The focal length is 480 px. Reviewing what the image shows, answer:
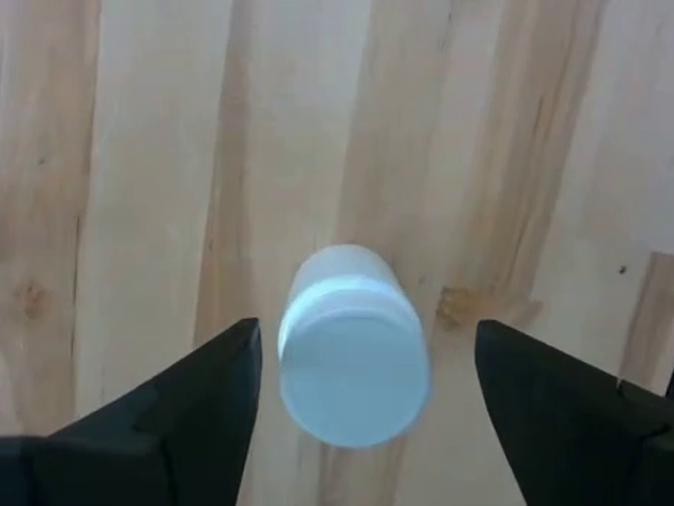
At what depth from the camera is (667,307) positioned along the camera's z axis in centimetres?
19.4

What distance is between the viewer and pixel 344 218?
0.182 metres

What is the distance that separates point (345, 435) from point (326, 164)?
0.100 meters

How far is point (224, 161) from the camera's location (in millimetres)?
176

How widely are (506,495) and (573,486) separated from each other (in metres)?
0.161

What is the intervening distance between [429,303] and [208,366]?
0.125 m

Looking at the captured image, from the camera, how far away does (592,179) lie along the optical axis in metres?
0.182

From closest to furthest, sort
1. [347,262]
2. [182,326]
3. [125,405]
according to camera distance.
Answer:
[125,405] → [347,262] → [182,326]

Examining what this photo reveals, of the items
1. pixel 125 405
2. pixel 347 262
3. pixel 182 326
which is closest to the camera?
pixel 125 405

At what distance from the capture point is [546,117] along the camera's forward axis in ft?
0.580

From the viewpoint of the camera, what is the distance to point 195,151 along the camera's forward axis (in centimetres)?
17.5

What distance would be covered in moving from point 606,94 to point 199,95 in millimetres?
150

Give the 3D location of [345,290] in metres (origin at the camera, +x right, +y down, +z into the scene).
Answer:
(0.002, 0.009, 0.117)

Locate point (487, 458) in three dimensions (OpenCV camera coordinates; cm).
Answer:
(6.6, 9.0, 20.6)

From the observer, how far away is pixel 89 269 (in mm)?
183

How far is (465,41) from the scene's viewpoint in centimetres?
17.1

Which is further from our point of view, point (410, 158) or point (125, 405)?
point (410, 158)

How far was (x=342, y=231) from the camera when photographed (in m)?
0.183

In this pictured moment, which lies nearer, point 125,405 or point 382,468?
point 125,405

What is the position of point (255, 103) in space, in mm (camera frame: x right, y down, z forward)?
(-30, -55, 172)

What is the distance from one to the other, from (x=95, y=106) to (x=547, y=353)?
0.168 m

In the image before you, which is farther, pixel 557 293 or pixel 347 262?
pixel 557 293

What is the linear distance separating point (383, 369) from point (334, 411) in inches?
0.63
